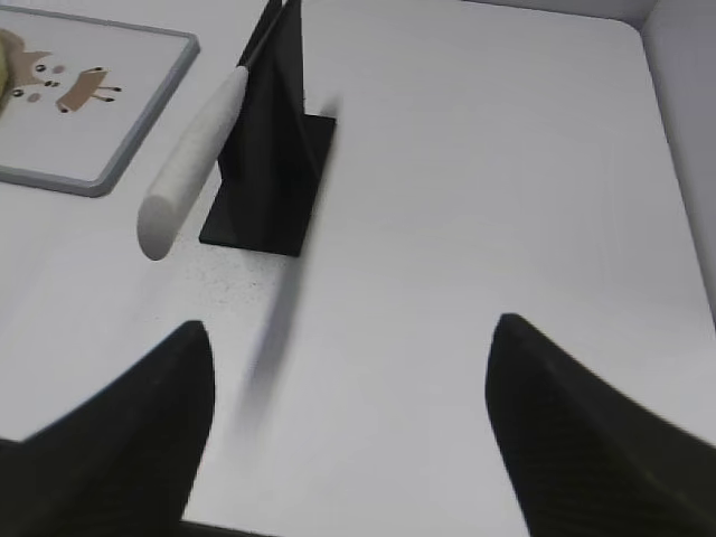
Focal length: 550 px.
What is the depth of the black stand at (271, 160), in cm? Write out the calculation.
Actual size ≈ 17.7 cm
Opposite edges: (251, 250), (302, 30)
Apparent size = √((302 - 251)² + (250 - 30)²) = 226 px
Depth = focal length × actual size / apparent size = 550 × 17.7 / 226 = 43.1 cm
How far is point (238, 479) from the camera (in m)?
0.320
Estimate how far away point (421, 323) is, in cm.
38.5
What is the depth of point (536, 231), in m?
0.438
